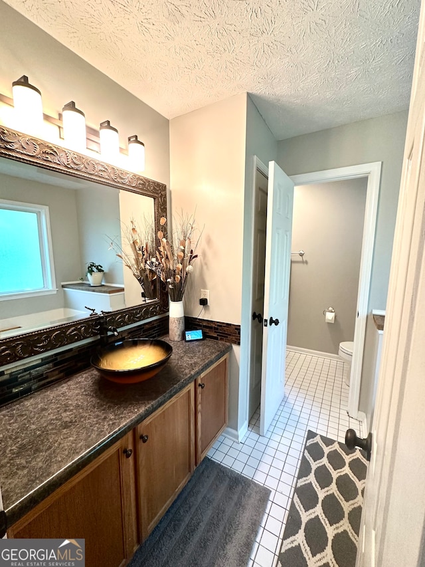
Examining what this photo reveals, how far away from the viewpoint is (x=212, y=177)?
5.67 ft

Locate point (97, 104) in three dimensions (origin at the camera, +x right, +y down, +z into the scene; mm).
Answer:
(-659, -1026, 1360)

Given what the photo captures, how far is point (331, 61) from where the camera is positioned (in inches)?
50.3

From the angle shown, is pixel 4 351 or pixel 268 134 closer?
pixel 4 351

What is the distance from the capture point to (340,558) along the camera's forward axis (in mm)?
1159

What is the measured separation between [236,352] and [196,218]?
1067mm

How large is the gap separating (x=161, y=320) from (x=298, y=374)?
1940mm

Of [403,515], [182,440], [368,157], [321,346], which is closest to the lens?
[403,515]

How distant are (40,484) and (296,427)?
6.28ft

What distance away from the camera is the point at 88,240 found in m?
1.41

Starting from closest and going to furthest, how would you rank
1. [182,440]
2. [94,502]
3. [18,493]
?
[18,493], [94,502], [182,440]

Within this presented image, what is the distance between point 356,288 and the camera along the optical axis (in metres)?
3.00

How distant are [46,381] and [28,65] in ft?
4.85

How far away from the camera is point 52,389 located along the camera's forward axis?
1169mm

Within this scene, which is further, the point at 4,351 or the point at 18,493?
the point at 4,351

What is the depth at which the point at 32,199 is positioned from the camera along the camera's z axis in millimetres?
1158

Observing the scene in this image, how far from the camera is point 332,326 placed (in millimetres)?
3195

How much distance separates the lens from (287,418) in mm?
2139

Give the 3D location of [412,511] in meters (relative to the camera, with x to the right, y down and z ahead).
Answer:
(0.25, 0.29, 0.30)

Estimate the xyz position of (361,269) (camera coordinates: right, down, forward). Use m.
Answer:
(1.27, -0.12, 2.03)

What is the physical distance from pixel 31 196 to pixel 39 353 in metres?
0.77

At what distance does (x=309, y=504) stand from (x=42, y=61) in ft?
9.02
